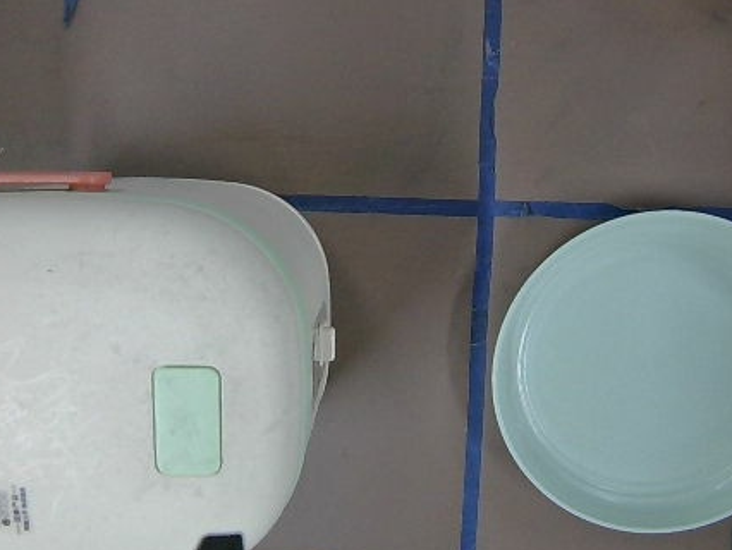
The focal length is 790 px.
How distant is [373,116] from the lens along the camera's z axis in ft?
1.543

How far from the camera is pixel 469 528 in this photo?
20.45 inches

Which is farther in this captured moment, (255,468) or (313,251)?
(313,251)

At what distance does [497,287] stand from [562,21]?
16.3 cm

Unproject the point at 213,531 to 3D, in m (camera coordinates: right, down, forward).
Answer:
(-0.061, 0.104, 0.332)

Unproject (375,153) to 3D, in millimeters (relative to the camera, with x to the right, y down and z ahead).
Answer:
(6, -73, 475)

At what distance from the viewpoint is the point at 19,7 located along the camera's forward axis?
18.70 inches

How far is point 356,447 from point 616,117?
10.29 inches

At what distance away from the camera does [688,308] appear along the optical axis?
47.2cm

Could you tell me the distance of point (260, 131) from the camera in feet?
1.568

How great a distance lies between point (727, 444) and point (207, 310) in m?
0.349

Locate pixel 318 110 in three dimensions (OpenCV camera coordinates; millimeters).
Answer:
(-28, -97, 472)

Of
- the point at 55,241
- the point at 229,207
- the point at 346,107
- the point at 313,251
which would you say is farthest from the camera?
the point at 346,107

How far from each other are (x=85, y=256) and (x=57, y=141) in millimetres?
207

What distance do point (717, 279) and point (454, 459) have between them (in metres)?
0.199

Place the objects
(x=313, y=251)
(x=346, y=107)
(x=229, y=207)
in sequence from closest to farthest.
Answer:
(x=229, y=207), (x=313, y=251), (x=346, y=107)

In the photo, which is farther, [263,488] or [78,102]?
[78,102]

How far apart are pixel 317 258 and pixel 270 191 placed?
0.065 metres

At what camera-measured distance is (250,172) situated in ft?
1.587

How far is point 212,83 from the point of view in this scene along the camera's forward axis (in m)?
0.474

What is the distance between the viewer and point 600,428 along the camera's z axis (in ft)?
1.607

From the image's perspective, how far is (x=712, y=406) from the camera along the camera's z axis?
0.482 m
